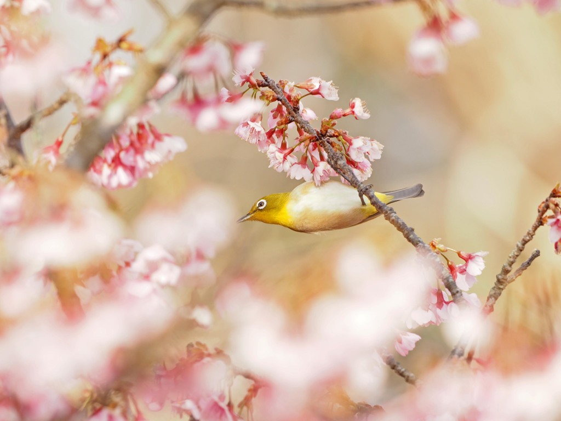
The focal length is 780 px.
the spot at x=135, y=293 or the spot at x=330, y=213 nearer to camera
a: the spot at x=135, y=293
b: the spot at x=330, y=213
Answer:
a
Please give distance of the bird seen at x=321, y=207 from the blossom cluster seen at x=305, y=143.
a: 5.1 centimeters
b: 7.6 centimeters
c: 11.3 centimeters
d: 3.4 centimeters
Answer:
c
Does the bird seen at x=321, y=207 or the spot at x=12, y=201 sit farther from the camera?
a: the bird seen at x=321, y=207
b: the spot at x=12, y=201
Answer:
a
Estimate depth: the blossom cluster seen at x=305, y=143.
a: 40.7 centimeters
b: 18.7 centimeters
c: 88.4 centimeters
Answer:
a
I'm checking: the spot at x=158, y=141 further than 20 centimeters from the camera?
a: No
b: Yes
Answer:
b
